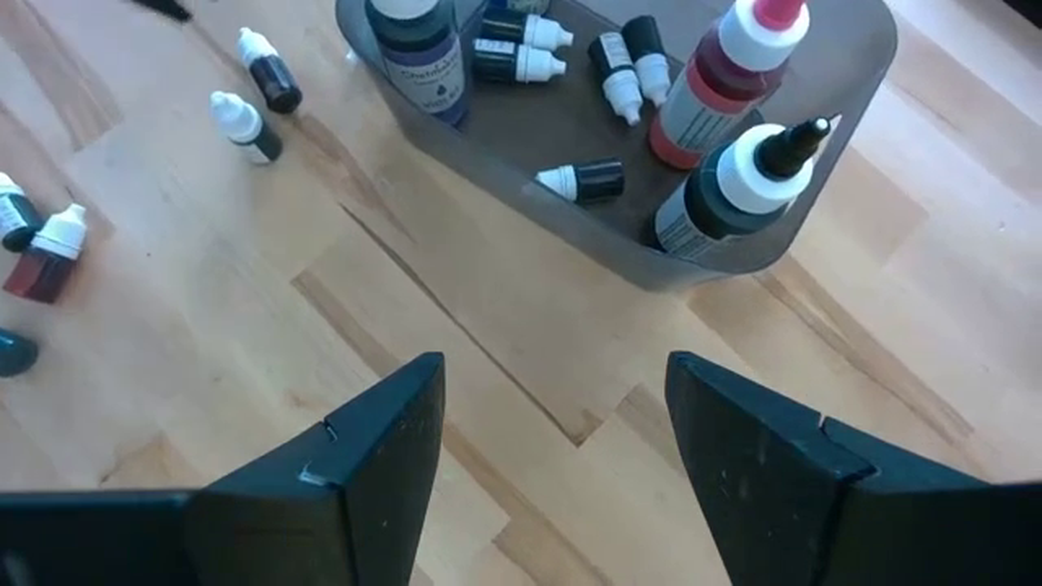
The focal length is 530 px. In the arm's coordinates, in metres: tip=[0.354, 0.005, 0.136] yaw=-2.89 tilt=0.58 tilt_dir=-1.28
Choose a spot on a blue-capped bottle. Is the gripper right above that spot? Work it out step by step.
Blue-capped bottle: at (407, 41)
Going straight down, the gripper lands at: (549, 399)
Error right in the image ≈ -0.057 m
Error up in the image ≈ 0.136 m
Image right, in the arm's axes = (cos(yaw), sin(yaw)) = (cos(-2.89), sin(-2.89)) = (-0.969, -0.249)
Image up, in the arm's axes = (-sin(yaw), cos(yaw)) = (0.249, -0.969)
Move = error right × image right + error up × image up = -0.057 × (-0.969, -0.249) + 0.136 × (0.249, -0.969) = (0.089, -0.118) m
New position = tip + move = (0.354, 0.005) + (0.089, -0.118) = (0.443, -0.113) m
Length of the move = √(0.089² + (-0.118)²) = 0.148 m
Lined up (within 0.02 m)? 0.148 ≥ 0.02, so no
